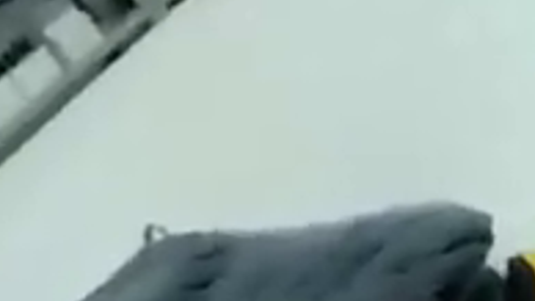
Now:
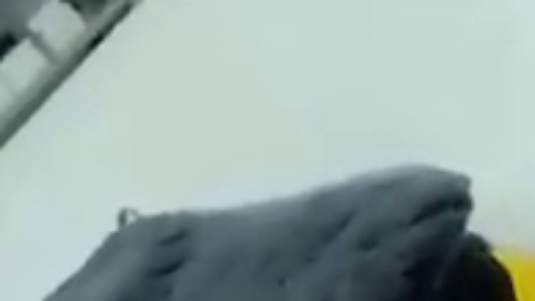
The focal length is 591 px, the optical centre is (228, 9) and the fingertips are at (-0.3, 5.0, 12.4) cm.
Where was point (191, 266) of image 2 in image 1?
[226, 282]
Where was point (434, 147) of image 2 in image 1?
[455, 184]
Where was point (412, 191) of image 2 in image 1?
[438, 225]
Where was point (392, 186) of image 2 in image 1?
[420, 220]
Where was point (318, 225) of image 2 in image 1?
[352, 250]
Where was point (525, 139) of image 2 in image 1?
out of view
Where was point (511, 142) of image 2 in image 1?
[526, 186]
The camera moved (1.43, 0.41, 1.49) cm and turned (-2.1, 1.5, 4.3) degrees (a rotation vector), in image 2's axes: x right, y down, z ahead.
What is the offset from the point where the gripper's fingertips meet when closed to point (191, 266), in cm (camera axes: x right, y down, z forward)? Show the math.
Match in image 1: (226, 282)
Lens distortion: too large to triangulate
Depth ≈ 19.0 cm
Right of the camera ≈ -1.3 cm
Down from the camera ≈ 8.9 cm
From the fingertips = (right, down, depth) - fingertips = (-1.3, 8.9, 19.0) - (-0.3, 5.0, 12.4) = (-1.0, 3.9, 6.6) cm
Between the fingers? no
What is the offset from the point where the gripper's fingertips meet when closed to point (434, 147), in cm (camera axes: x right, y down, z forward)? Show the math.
Match in image 1: (455, 184)
Lens distortion: too large to triangulate
Depth ≈ 24.1 cm
Right of the camera ≈ 8.9 cm
Down from the camera ≈ 6.0 cm
From the fingertips = (right, down, depth) - fingertips = (8.9, 6.0, 24.1) - (-0.3, 5.0, 12.4) = (9.2, 1.0, 11.7) cm
Between the fingers? no
